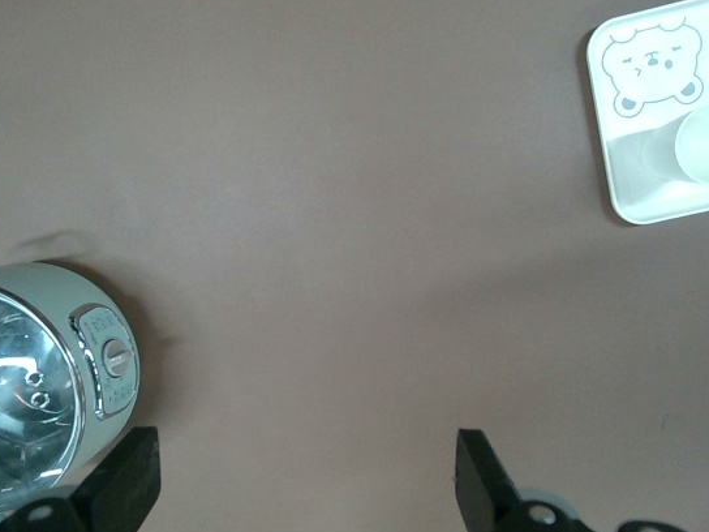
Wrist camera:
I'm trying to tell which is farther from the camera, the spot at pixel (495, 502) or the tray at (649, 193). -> The tray at (649, 193).
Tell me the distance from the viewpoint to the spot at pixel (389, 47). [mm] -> 560mm.
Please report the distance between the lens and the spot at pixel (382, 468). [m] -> 0.617m.
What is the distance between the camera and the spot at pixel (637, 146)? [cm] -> 55.7cm.
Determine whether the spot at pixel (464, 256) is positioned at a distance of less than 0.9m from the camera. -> Yes.
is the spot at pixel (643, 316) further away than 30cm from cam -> Yes.
